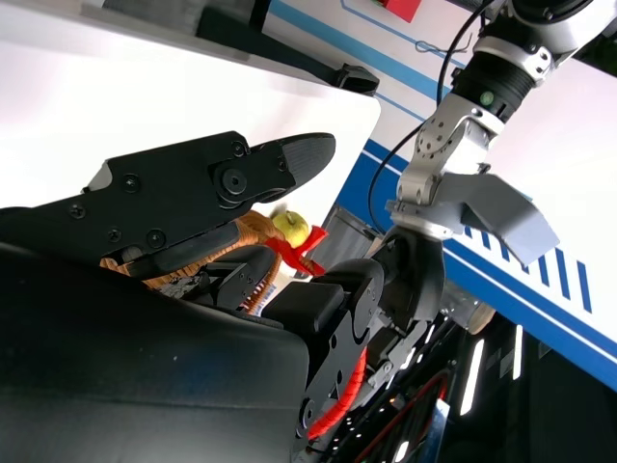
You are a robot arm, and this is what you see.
Of point x=523, y=285 and point x=403, y=247, which sits deeper in the scene? Format: JSON Answer: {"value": "point x=523, y=285"}
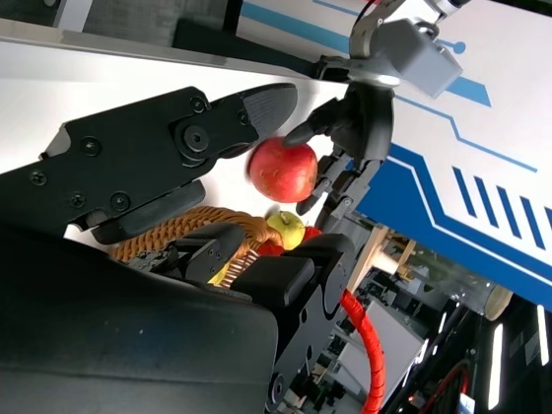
Of point x=266, y=291 and point x=176, y=404, which sits deeper in the scene? Format: JSON Answer: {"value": "point x=266, y=291"}
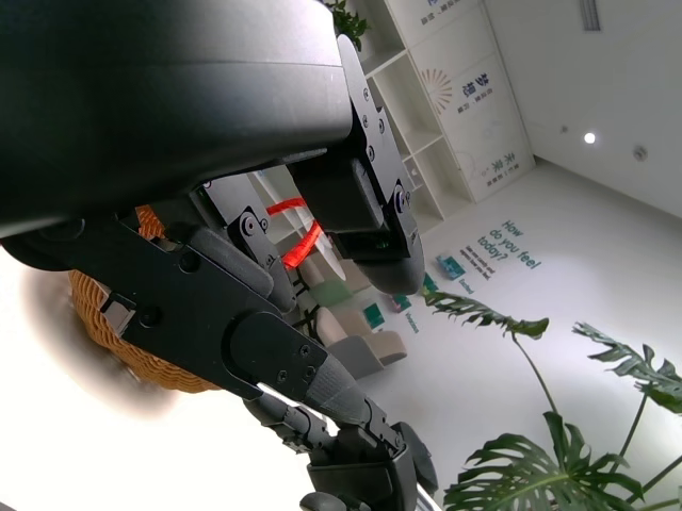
Of point x=617, y=211 and point x=640, y=335, which sits deeper in the scene? Format: JSON Answer: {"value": "point x=617, y=211"}
